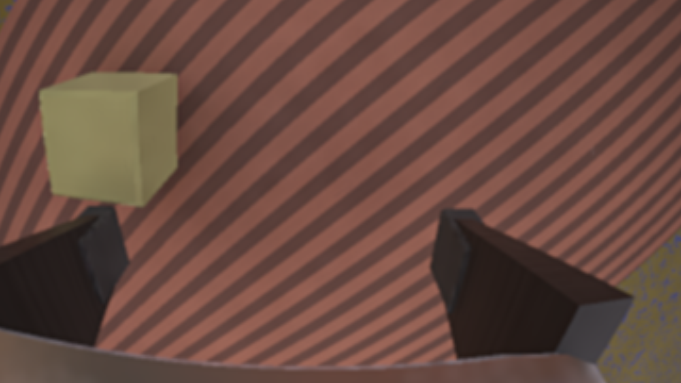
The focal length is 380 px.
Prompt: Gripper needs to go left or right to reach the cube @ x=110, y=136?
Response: left

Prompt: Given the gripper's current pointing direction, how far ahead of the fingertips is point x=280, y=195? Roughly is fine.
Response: 1 in

